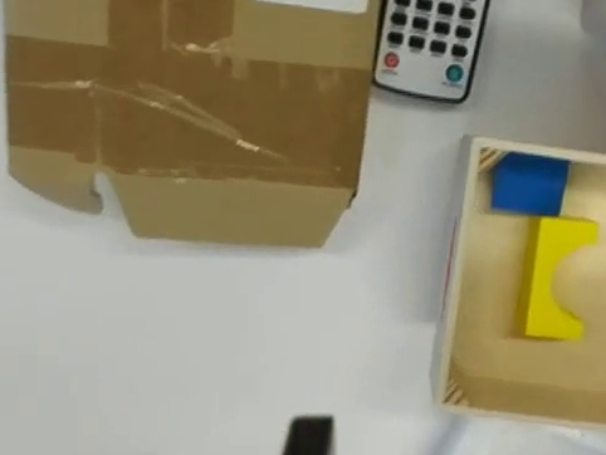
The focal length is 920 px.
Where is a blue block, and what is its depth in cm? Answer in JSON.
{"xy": [531, 176], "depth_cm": 46.1}
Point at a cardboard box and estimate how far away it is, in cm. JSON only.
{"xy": [190, 84], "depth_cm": 40.7}
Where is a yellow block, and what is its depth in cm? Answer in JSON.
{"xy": [558, 235], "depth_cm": 45.7}
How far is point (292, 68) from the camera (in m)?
0.41
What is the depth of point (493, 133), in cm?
47.4
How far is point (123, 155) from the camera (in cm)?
41.6
